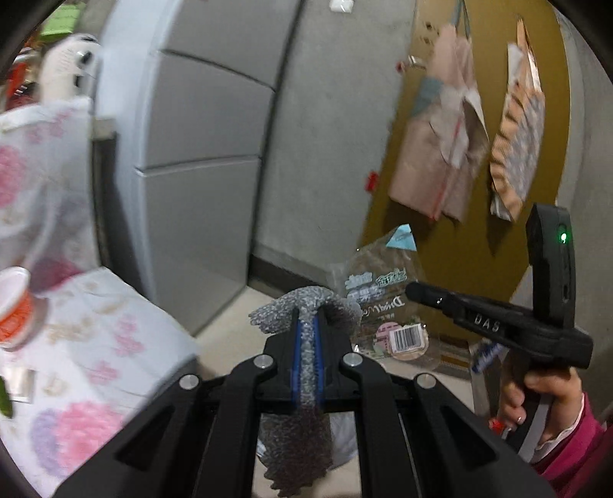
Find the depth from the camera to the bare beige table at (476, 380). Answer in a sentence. No bare beige table in view, so I can't say.
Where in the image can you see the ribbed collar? I don't see the ribbed collar anywhere in the frame.
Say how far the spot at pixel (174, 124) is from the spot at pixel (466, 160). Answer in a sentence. The distance from the spot at pixel (174, 124) to the spot at pixel (466, 160) is 32 inches.
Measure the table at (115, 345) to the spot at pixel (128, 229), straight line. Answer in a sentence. From the table at (115, 345) to the spot at pixel (128, 229) it is 16 inches.
